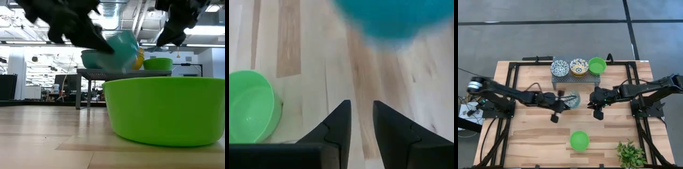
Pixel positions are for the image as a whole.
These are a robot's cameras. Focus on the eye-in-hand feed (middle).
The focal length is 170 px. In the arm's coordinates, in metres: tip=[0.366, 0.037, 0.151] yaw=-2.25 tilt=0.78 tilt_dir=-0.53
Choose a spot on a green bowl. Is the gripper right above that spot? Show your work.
Green bowl: at (236, 108)
Where the gripper would land: (368, 133)
Offset right in the picture ≈ -0.217 m
Offset up in the picture ≈ 0.041 m
Picture right, in the arm's axes = (cos(yaw), sin(yaw)) = (cos(-2.25), sin(-2.25)) = (-0.628, -0.778)
Picture up, in the arm's axes = (-sin(yaw), cos(yaw)) = (0.778, -0.628)
Move = offset right × picture right + offset up × picture up = -0.217 × (-0.628, -0.778) + 0.041 × (0.778, -0.628) = (0.168, 0.143) m
Target = tip + move = (0.366, 0.037) + (0.168, 0.143) = (0.534, 0.180) m
Distance to move = √(0.168² + 0.143²) = 0.221 m
Lined up (within 0.02 m)? 0.221 ≥ 0.02, so no
